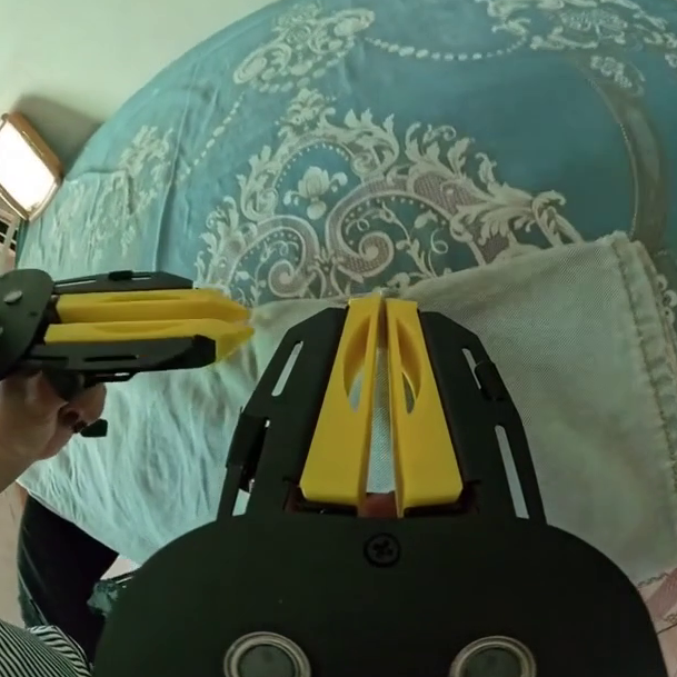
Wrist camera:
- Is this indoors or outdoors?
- Indoors
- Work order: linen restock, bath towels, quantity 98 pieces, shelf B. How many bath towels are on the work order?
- The work order lists 98 pieces.
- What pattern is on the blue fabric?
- It has an ornate pale pattern of scrolls, leaves and flowers.
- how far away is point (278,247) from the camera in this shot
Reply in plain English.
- Point (278,247) sits about 31.1 cm away.
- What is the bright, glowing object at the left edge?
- It appears to be a lit lamp or light fixture.
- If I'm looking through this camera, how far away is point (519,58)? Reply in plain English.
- Somewhere near 22.9 cm.
